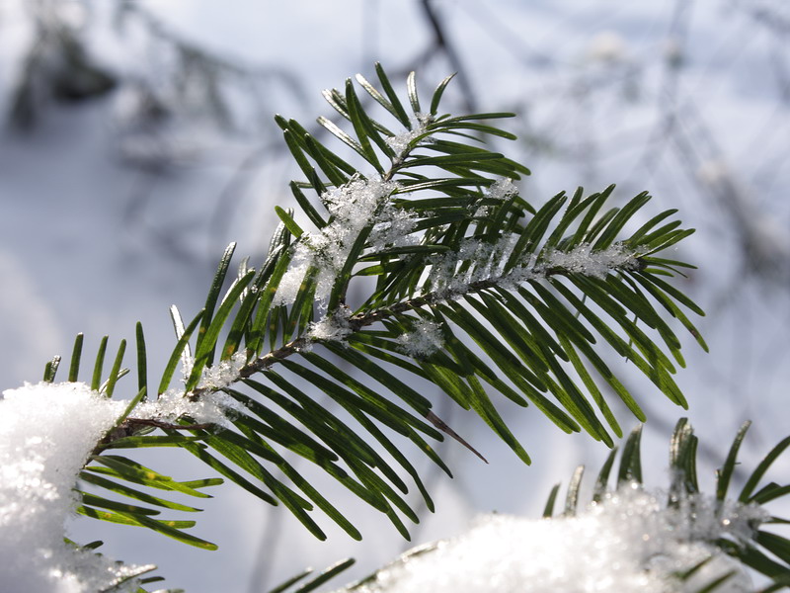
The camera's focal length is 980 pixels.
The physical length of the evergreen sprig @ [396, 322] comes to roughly 13.6 centimetres.
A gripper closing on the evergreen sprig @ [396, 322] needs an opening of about 8.3 centimetres.
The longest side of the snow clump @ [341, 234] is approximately 3.6 centimetres.
